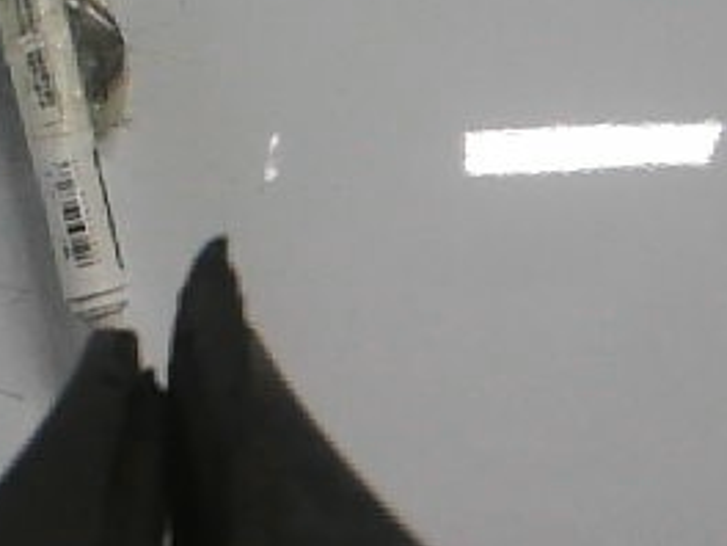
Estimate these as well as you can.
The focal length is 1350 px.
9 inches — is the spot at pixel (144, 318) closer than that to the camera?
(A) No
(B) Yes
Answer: (A)
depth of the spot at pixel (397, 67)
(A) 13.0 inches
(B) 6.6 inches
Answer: (A)
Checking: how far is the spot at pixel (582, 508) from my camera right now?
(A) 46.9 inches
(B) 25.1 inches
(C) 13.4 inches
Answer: (C)
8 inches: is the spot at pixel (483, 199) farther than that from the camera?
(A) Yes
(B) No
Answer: (A)
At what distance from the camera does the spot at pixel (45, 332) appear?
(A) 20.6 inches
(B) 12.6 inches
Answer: (B)
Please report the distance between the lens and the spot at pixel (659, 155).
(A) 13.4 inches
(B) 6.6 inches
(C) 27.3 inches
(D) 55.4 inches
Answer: (A)
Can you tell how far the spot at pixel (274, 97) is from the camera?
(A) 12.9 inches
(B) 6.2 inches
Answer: (A)
